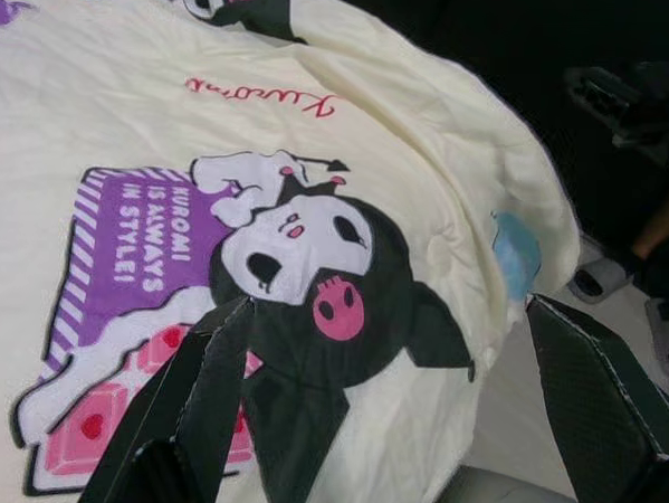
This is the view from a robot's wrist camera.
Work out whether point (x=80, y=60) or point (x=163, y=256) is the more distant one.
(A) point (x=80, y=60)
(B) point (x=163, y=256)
(A) point (x=80, y=60)
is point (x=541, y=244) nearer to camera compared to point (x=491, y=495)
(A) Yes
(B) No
(B) No
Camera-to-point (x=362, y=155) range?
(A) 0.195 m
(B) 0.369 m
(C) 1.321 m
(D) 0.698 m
(B) 0.369 m
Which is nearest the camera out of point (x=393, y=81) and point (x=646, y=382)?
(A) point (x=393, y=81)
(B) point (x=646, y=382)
(B) point (x=646, y=382)
